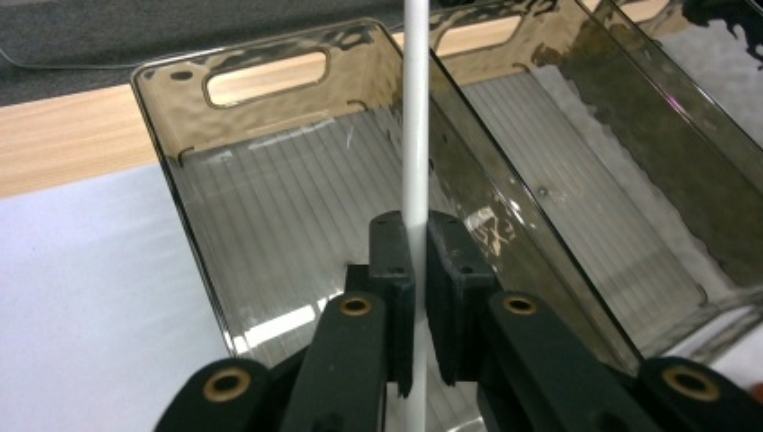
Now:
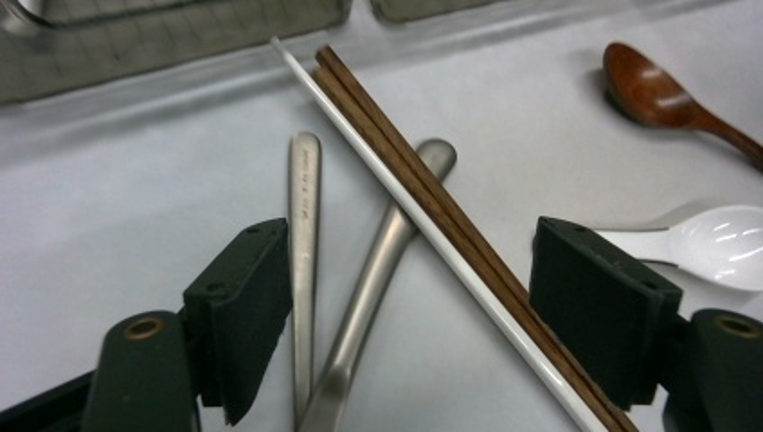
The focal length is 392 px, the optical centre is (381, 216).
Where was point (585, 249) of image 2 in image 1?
on the gripper
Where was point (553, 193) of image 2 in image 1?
out of view
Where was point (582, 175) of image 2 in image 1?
out of view
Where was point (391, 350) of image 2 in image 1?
out of view
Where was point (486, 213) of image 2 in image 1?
out of view
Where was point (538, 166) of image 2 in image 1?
out of view
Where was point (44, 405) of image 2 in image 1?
on the gripper
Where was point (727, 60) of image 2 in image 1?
out of view
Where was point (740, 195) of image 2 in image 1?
out of view
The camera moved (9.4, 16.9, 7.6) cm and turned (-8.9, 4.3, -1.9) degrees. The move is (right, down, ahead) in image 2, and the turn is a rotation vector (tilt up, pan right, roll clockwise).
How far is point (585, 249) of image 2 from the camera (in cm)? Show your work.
Same point in image 1: it moves with the camera, so can't triangulate
Depth by eye: about 8.2 cm
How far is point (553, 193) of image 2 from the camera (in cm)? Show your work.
Same point in image 1: out of view, so can't triangulate
Depth by eye: about 19.0 cm
